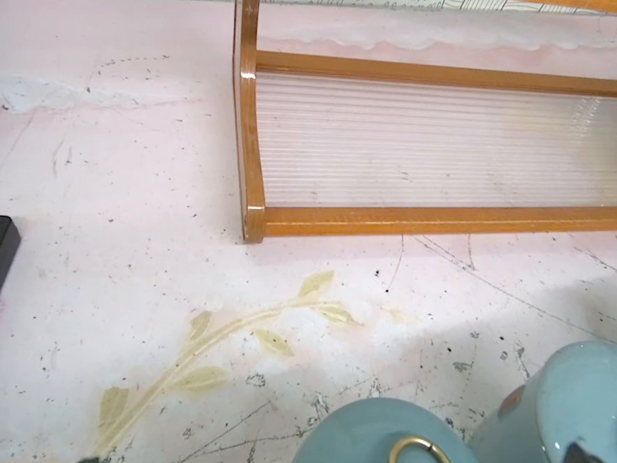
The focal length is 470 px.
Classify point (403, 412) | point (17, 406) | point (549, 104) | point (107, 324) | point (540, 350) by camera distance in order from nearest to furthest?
point (403, 412) < point (17, 406) < point (107, 324) < point (540, 350) < point (549, 104)

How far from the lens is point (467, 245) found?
340 millimetres

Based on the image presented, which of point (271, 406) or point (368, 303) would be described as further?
point (368, 303)

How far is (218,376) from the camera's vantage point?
0.843 feet

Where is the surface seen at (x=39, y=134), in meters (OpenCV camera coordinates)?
(-0.187, -0.064, 0.342)

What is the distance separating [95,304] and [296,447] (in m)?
0.132

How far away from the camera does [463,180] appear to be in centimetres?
38.1

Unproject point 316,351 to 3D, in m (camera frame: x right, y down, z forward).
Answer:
(0.006, 0.065, 0.274)

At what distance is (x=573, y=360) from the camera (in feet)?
0.626

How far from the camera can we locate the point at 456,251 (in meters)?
0.337

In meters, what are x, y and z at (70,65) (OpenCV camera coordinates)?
(-0.191, -0.126, 0.392)

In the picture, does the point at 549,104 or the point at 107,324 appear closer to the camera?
the point at 107,324

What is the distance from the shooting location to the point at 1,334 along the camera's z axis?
254mm

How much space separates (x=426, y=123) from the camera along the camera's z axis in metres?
0.419

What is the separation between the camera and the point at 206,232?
312 mm

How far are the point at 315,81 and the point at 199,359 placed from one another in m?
0.263

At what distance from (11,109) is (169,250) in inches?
6.56

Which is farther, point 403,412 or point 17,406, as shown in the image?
point 17,406

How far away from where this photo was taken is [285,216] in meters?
0.296

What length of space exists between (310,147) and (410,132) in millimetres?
96

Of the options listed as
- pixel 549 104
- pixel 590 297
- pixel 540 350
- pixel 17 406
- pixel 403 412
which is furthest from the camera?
pixel 549 104

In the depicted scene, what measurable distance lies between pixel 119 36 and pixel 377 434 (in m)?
0.398

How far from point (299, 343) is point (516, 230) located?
17.2cm
